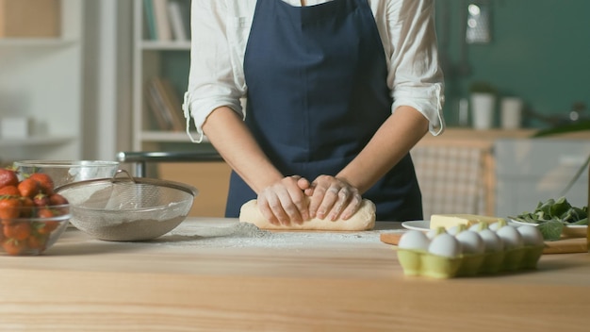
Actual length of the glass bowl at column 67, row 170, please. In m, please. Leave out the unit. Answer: 0.20
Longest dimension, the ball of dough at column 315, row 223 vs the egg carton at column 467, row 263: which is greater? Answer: ball of dough
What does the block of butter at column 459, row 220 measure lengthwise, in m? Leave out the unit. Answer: 0.13
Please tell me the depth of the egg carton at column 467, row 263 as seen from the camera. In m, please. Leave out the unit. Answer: 2.03
